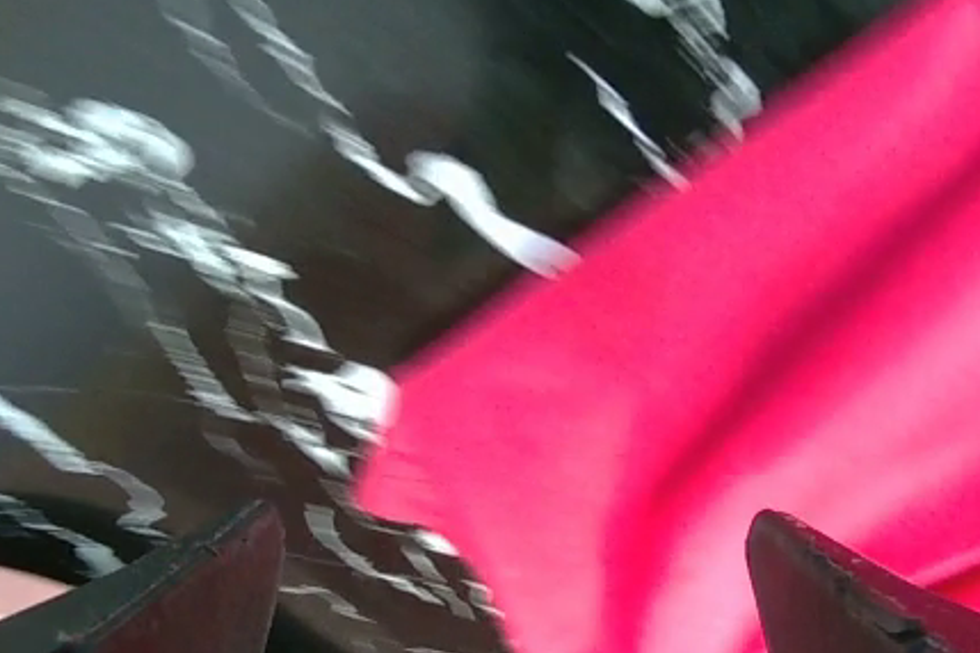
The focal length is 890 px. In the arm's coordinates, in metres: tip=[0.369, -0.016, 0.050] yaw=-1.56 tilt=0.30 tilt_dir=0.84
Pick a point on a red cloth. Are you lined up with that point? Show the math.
Red cloth: at (942, 323)
Going straight down, the gripper lands at: (560, 391)
Gap right in the picture ~ 0.063 m
Gap up in the picture ~ 0.030 m
Picture right, in the arm's axes = (cos(yaw), sin(yaw)) = (cos(-1.56), sin(-1.56)) = (0.011, -1.000)
Picture up, in the arm's axes = (-sin(yaw), cos(yaw)) = (1.000, 0.011)
Move = gap right * picture right + gap up * picture up = 0.063 * (0.011, -1.000) + 0.030 * (1.000, 0.011) = (0.031, -0.063) m
Goal = tip + move = (0.369, -0.016) + (0.031, -0.063) = (0.400, -0.079) m
Length of the move = sqrt(0.031**2 + (-0.063)**2) = 0.070 m
Lined up (within 0.02 m)? 0.070 >= 0.02, so no
